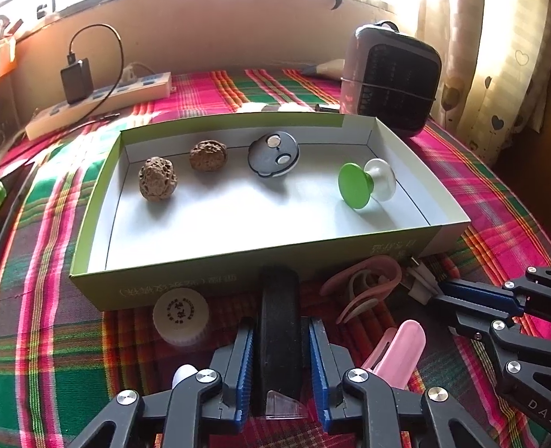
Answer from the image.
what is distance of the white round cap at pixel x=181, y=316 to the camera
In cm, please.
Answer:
The camera is 10.6 cm from the white round cap at pixel x=181, y=316.
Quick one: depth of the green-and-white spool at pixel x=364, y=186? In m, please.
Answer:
Somewhere near 0.173 m.
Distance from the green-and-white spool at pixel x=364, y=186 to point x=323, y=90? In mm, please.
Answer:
Best guess: 304 mm.
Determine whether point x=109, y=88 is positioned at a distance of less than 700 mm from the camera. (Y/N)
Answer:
Y
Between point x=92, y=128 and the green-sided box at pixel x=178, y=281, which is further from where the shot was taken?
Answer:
Point x=92, y=128, it's more distant.
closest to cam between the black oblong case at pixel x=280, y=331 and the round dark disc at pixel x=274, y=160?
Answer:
The black oblong case is closer to the camera.
